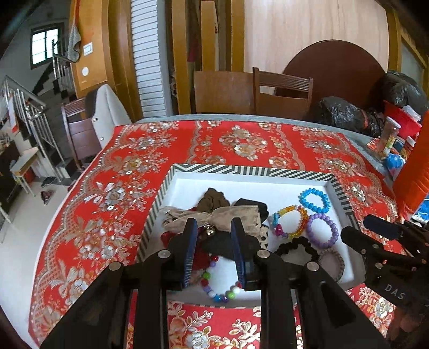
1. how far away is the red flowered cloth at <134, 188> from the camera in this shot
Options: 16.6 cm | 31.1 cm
31.1 cm
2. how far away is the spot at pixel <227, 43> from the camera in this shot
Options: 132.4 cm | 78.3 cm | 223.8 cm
78.3 cm
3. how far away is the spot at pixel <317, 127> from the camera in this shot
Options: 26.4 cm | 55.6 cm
55.6 cm
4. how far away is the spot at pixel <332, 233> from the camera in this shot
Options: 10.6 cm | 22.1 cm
22.1 cm
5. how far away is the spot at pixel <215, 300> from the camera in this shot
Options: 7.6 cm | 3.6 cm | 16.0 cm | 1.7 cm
16.0 cm
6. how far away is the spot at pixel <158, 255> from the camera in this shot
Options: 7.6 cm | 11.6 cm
7.6 cm
